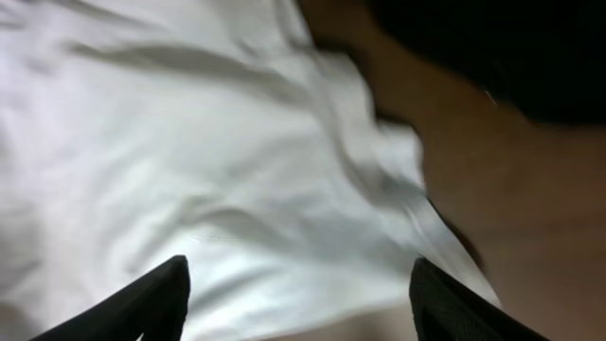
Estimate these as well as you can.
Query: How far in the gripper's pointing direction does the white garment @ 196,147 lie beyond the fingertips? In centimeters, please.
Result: 15.9 centimeters
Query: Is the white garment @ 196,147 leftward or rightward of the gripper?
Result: left
